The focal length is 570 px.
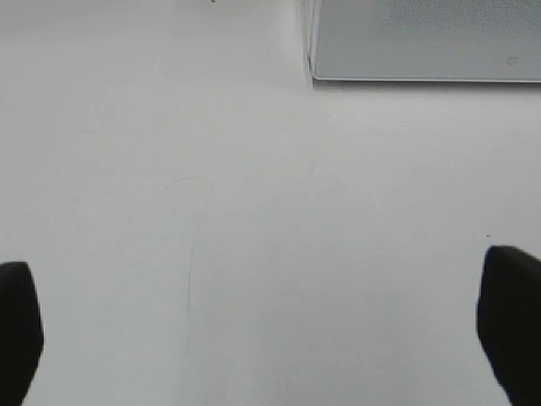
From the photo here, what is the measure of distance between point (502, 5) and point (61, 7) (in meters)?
0.459

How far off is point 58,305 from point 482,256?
0.308 m

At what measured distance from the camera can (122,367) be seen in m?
0.374

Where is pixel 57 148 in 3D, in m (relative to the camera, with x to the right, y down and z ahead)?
(-0.187, -0.048, 0.495)

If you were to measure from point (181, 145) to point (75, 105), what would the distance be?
0.117 m

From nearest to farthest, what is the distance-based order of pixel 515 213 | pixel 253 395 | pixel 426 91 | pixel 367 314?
pixel 253 395, pixel 367 314, pixel 515 213, pixel 426 91

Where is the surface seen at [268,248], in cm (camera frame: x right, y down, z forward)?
(-0.2, 3.4, 43.2)

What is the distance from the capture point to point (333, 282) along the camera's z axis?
415mm

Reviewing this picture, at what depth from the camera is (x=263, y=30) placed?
60.7 cm

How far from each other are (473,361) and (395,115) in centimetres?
23.3

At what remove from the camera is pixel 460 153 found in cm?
49.4

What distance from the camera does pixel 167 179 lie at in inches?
18.64

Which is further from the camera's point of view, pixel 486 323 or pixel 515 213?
pixel 515 213

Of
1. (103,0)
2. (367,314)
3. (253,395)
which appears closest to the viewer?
(253,395)

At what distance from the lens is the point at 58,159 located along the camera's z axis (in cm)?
48.6

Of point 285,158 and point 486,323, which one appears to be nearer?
point 486,323

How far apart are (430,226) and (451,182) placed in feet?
0.170

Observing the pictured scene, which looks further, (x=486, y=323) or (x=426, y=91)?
(x=426, y=91)

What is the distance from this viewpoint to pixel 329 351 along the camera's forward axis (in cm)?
38.3

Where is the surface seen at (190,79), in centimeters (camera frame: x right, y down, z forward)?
(-7.9, -12.3, 55.6)

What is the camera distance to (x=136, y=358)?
1.239 ft

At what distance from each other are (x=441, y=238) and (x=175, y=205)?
0.208 meters

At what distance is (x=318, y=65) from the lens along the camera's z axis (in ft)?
1.684
